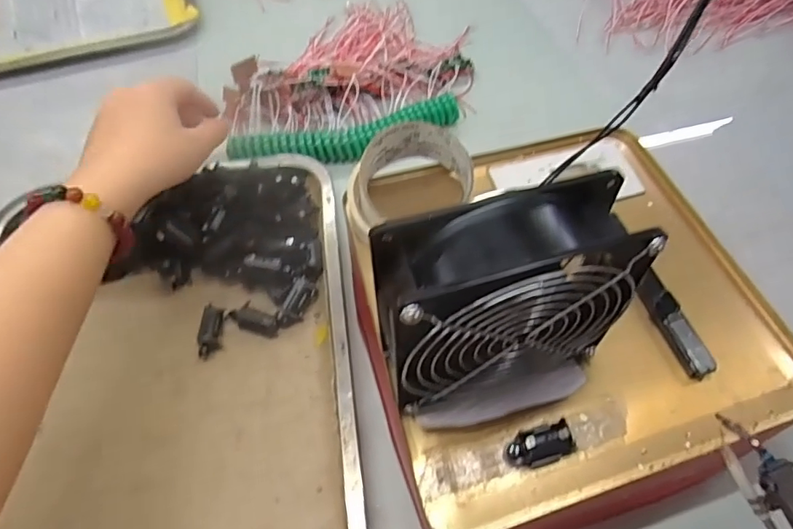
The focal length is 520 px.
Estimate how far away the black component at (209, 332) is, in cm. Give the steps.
Endpoints: (213, 305), (205, 360)
True size: about 3.8 cm
Apparent size = sqrt((213 - 205)^2 + (360 - 305)^2) = 56 px
Distance = focal length * true size / apparent size = 520 * 3.8 / 56 = 35.3 cm
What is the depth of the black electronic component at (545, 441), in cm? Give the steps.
Endpoints: (505, 458), (573, 436)
True size: about 3.7 cm
Apparent size = sqrt((573 - 505)^2 + (458 - 436)^2) = 71 px
Distance = focal length * true size / apparent size = 520 * 3.7 / 71 = 27.1 cm
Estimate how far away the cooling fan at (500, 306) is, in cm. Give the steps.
Endpoints: (378, 316), (666, 242)
True size: about 14.7 cm
Apparent size = sqrt((666 - 378)^2 + (316 - 242)^2) = 297 px
Distance = focal length * true size / apparent size = 520 * 14.7 / 297 = 25.7 cm
